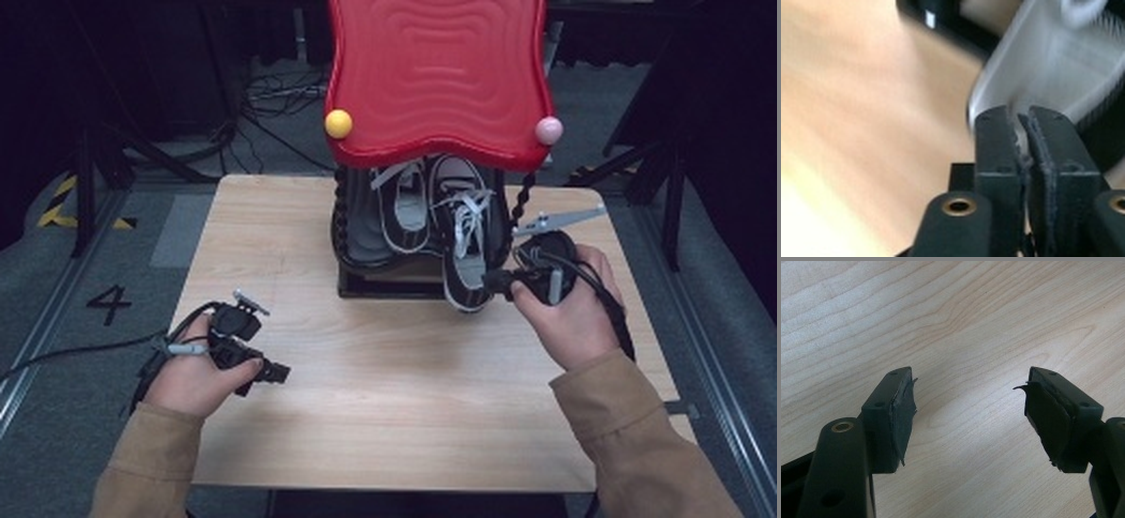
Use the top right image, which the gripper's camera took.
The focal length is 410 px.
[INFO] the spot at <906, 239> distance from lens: 28.8 centimeters
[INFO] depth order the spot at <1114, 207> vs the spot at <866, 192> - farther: the spot at <866, 192>
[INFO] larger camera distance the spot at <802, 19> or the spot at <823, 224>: the spot at <802, 19>
